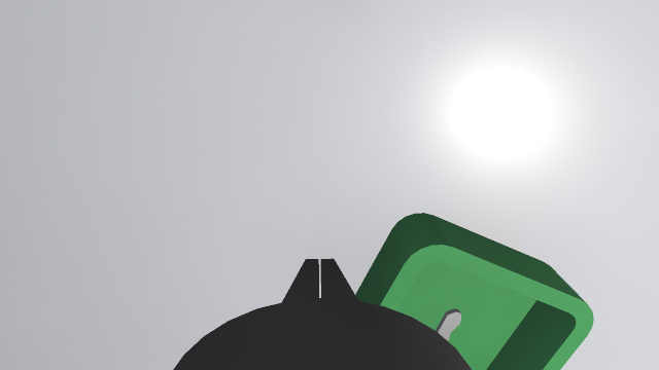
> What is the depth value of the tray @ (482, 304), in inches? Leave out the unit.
8.0
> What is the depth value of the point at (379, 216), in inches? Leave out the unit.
7.4
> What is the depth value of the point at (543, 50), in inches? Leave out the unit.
6.5
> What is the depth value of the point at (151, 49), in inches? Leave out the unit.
6.4
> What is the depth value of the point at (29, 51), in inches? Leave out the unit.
6.3
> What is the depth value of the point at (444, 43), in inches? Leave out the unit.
6.5
